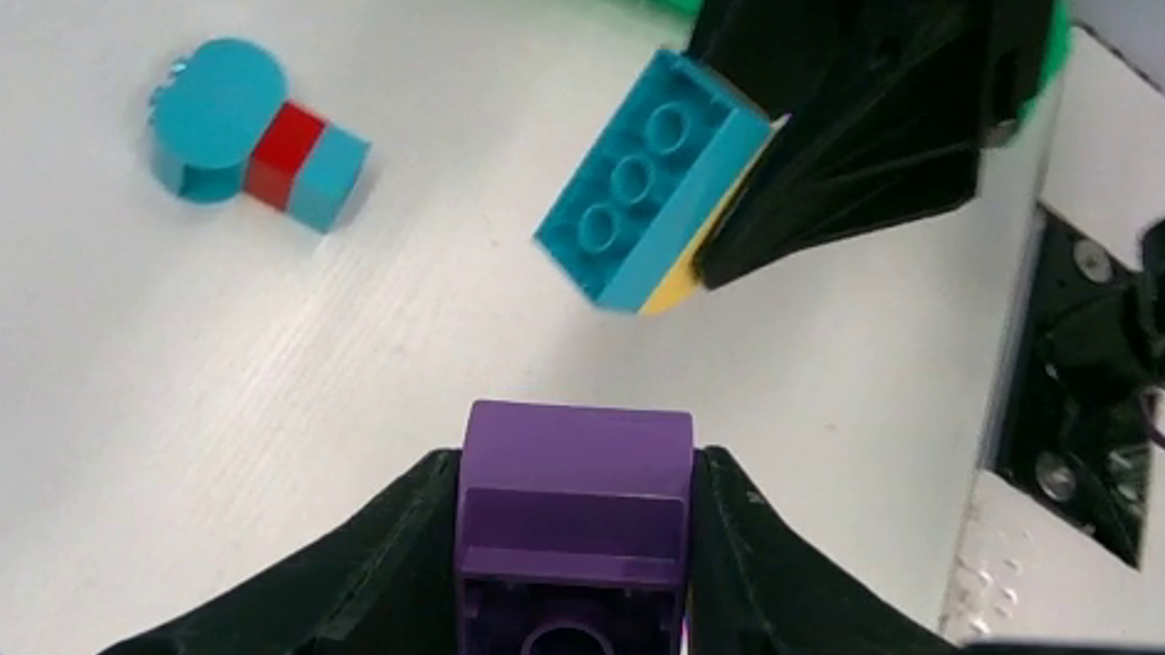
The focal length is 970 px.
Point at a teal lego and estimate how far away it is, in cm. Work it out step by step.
Pixel: (678, 142)
Opposite edges: (576, 284), (723, 82)
Size in pixels = √((723 - 576)² + (284 - 82)²) = 250 px
True size ≈ 6.4 cm
Distance = focal length × true size / size in pixels = 970 × 6.4 / 250 = 24.8 cm
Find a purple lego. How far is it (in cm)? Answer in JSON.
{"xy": [570, 493], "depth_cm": 12.5}
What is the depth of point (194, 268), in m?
0.381
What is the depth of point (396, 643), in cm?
9.6
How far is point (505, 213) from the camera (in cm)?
45.2
